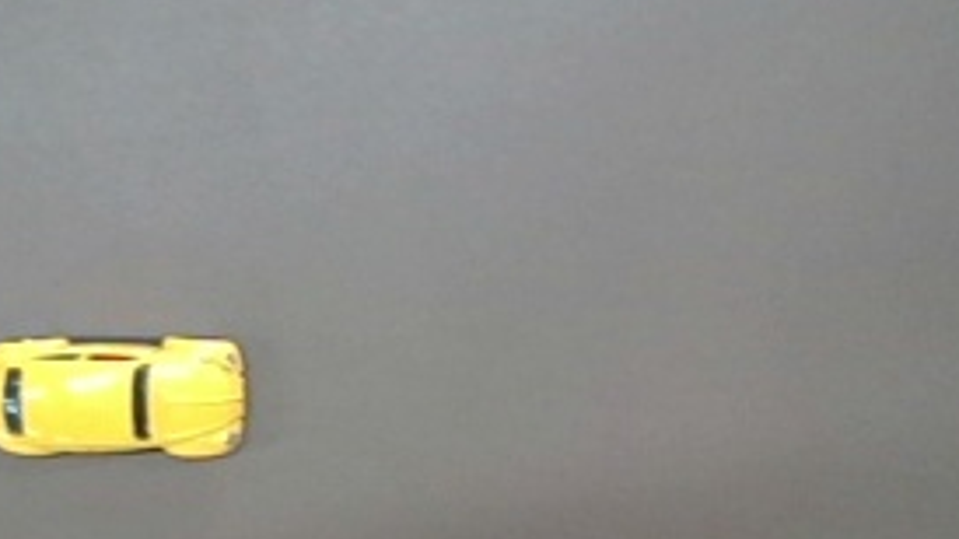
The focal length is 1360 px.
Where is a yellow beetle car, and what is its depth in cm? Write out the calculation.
Position in the image: (40, 397)
Edge pixels: (105, 337), (105, 453)
Apparent size = 453 - 337 = 116 px
True size ≈ 4.5 cm
Depth = focal length · true size / apparent size = 1360 · 4.5 / 116 = 52.8 cm
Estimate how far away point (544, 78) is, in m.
0.54
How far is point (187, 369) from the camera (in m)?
0.53
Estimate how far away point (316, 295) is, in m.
0.55
